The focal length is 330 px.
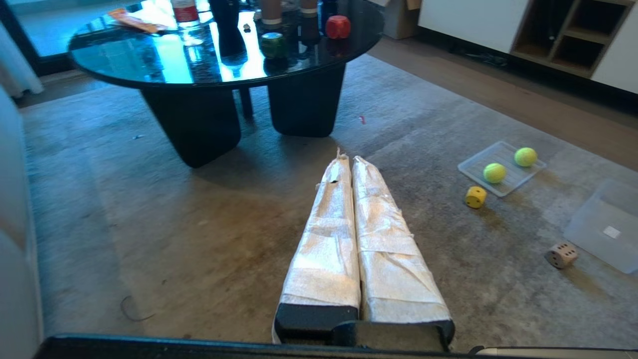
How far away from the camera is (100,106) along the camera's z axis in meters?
1.532

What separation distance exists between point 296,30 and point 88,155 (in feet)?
3.114

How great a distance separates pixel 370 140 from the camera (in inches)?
49.77

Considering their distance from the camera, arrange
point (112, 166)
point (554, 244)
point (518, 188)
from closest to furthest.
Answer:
point (554, 244) → point (518, 188) → point (112, 166)

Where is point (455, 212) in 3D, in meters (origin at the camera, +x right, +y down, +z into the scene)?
(0.420, 0.088, 0.985)

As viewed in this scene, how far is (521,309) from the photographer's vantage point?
2.495 feet

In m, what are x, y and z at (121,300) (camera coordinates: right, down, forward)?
(-0.491, 0.291, 0.801)

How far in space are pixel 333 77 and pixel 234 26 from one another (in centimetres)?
35.1

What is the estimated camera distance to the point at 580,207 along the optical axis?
0.996 m

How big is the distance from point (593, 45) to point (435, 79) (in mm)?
663

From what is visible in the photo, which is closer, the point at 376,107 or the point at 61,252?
the point at 61,252

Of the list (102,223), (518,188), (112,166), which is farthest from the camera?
(112,166)

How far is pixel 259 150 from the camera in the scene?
1.229 m

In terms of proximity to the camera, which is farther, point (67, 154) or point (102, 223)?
point (67, 154)

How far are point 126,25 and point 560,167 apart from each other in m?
1.529

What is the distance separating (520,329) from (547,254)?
0.258 metres

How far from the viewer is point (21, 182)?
92.3 cm

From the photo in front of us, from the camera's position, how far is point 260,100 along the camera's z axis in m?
1.504

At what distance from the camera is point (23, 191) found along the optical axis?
2.963 feet

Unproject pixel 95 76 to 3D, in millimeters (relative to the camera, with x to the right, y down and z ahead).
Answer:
(-525, -254, 756)

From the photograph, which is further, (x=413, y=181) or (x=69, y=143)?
(x=69, y=143)

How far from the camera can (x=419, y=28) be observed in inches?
83.34

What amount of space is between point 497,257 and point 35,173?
5.168 ft
